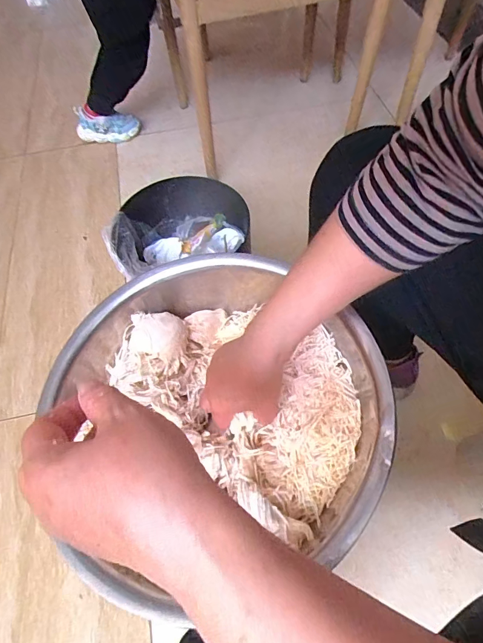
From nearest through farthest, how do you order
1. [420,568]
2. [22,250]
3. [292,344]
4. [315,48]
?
[292,344], [420,568], [22,250], [315,48]

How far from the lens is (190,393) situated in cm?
45.7

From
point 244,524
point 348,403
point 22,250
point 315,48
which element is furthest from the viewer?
point 315,48

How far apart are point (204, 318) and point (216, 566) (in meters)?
0.356

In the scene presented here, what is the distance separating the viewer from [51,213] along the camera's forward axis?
3.333ft

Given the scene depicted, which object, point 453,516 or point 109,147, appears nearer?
point 453,516

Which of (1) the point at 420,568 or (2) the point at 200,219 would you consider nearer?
(1) the point at 420,568

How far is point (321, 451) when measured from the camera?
38.7cm

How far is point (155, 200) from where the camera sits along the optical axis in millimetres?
701

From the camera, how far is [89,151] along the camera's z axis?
1.123 m

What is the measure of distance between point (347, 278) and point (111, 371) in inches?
11.61

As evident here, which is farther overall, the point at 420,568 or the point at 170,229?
the point at 170,229

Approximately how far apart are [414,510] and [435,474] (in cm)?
6.7

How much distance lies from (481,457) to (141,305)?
54.7 centimetres

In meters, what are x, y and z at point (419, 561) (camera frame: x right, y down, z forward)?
(0.259, 0.350, 0.569)

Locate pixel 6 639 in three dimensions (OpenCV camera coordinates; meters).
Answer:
(-0.336, 0.456, 0.557)

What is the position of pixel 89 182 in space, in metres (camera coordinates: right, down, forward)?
(-0.421, -0.388, 1.082)

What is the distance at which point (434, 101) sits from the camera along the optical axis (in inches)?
10.37

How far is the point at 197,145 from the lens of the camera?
1.172 meters

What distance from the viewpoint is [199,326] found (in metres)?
0.479

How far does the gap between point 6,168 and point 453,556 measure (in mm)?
1326

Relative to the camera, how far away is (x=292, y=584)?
0.141m

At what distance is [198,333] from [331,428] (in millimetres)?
193
